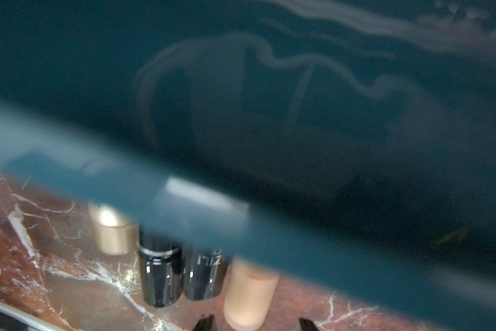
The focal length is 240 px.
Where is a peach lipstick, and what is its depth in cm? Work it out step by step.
Position in the image: (249, 298)
Endpoints: (225, 290), (269, 305)
Size in pixels = sqrt((269 - 225)**2 + (305 - 290)**2) = 46 px
Real size ~ 2.0 cm
Depth = focal length * real size / size in pixels = 240 * 2.0 / 46 = 10.4 cm
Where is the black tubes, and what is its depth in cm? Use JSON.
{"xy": [180, 273], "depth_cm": 10.6}
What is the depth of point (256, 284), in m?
0.094
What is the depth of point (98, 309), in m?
0.175
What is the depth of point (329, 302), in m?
0.114
